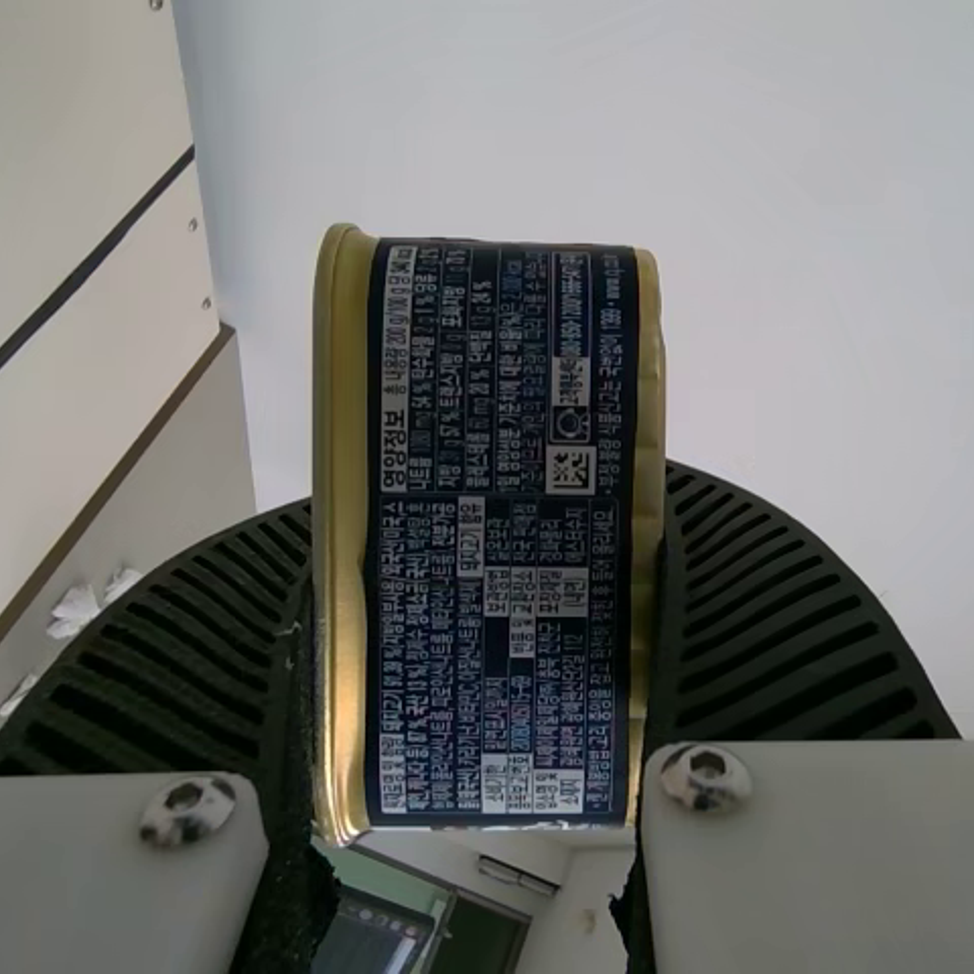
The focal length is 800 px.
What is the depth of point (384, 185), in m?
0.75
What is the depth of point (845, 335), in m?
0.74
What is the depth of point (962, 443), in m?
0.81
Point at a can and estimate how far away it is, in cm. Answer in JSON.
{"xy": [490, 374], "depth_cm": 10.4}
